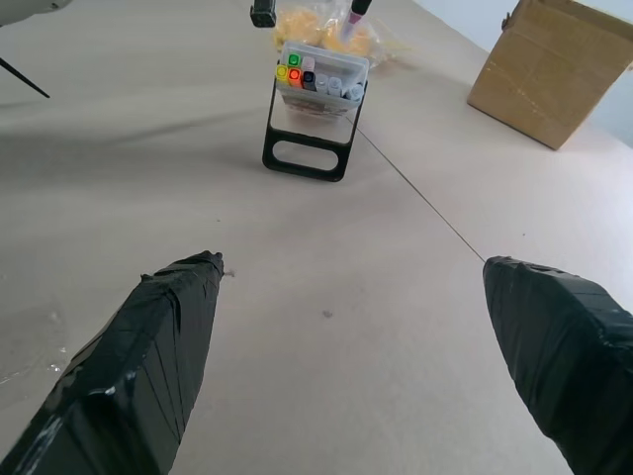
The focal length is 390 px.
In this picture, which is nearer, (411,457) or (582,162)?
(411,457)

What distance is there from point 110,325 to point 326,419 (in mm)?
187

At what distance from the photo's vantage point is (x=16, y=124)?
33.1 centimetres

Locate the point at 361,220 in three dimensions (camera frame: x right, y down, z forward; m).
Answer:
(0.043, -0.016, 0.333)

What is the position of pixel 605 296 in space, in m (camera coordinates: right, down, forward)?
(0.053, 0.010, 0.069)

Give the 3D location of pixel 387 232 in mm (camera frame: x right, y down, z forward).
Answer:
(64, -5, 330)

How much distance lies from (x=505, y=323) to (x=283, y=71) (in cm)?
26.1

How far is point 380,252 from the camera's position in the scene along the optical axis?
1.026ft

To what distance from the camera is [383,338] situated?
26.3cm

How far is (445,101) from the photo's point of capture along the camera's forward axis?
0.504 m

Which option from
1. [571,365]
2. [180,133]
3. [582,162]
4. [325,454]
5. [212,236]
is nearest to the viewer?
[571,365]

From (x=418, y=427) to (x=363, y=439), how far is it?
3.6 centimetres

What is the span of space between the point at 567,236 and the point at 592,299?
359 millimetres

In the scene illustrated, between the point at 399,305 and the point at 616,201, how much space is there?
1.069 ft

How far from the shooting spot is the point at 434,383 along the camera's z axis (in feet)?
0.815

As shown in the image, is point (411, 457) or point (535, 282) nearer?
point (535, 282)

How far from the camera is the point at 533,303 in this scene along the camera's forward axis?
0.256 ft

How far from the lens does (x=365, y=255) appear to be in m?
0.308

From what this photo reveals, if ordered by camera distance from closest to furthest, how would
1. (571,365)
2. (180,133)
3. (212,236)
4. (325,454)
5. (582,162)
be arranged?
(571,365) → (325,454) → (212,236) → (180,133) → (582,162)

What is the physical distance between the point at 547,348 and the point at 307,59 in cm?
28.1

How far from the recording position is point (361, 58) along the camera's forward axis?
1.008ft

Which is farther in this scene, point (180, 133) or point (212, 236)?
point (180, 133)

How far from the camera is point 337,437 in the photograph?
218 mm
